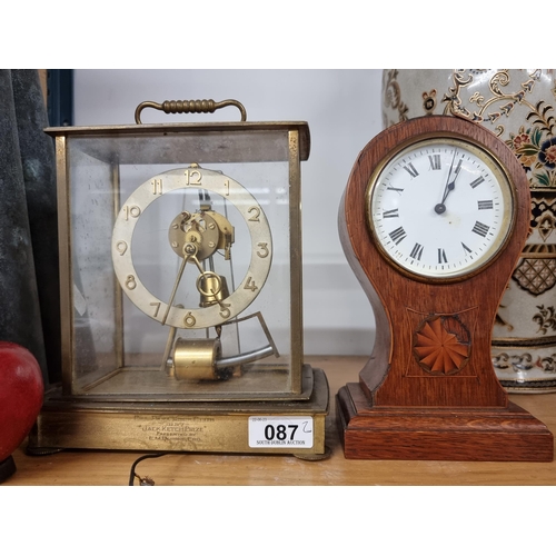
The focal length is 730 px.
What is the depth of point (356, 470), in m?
0.440
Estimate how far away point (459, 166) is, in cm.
46.5
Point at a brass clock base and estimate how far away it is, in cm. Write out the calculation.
Pixel: (175, 424)
Edges: (32, 430), (324, 419)
Apparent span = √((324 − 32)² + (430 − 419)²) = 292 px
Real span ≈ 18.6 cm
Distance = focal length × real span ÷ apparent span = 730 × 18.6 ÷ 292 = 46.5 cm
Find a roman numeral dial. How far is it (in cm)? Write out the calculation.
Pixel: (439, 208)
Edges: (369, 224), (512, 192)
Apparent span = √((512 − 369)² + (224 − 192)²) = 147 px
Real span ≈ 9.3 cm
Distance = focal length × real span ÷ apparent span = 730 × 9.3 ÷ 147 = 46.2 cm
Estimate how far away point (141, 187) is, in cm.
50.7
